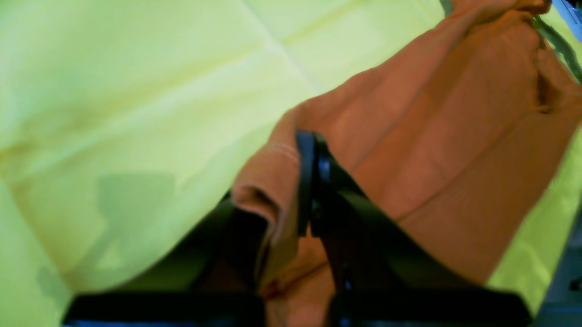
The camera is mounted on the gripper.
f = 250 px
In this picture, how far from the camera is point (123, 187)?
16.7 cm
Please verify whether the lens is less than 40 cm from point (59, 144). True or false?
True
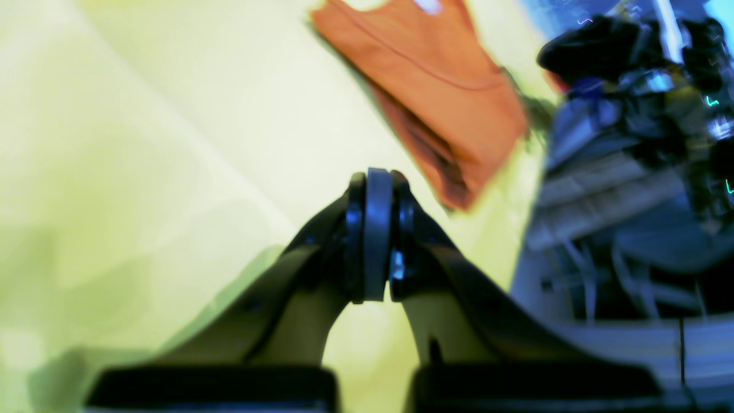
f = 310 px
In this picture, how far from the camera is point (392, 31)?
28.1 cm
Please verify whether the lens is less than 8 cm from point (252, 311). True or false?
True
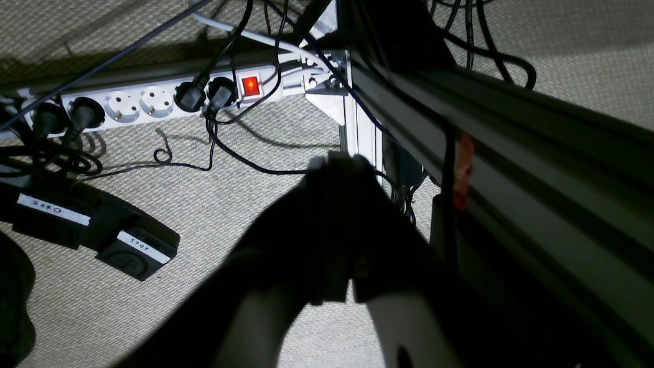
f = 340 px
In this picture, how far from the camera is point (97, 295)?
70.7 cm
Please verify whether the lens is less than 100 cm from point (202, 185). True or false?
True
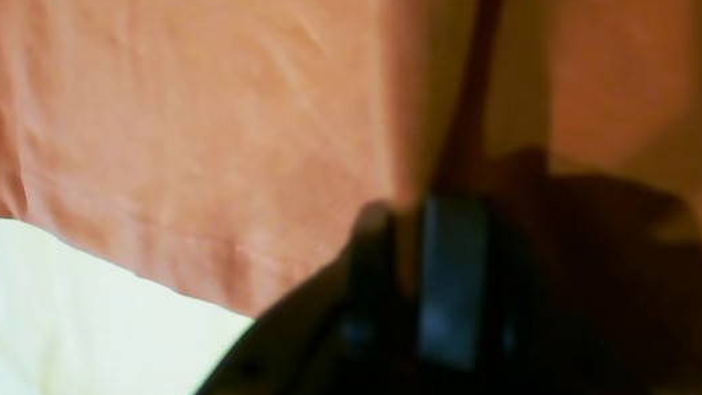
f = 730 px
In this picture, how far from the camera is point (469, 284)?
9.0 cm
Please verify whether the lens is less than 20 cm from point (693, 2). True or false?
True
